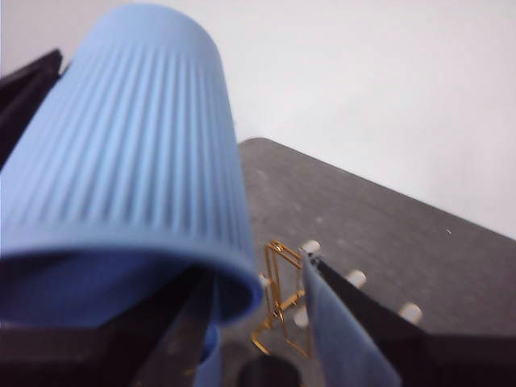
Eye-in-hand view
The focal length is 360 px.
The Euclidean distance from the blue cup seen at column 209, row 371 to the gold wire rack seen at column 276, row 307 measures 178 millimeters.
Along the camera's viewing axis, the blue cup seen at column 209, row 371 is 470 millimeters out.
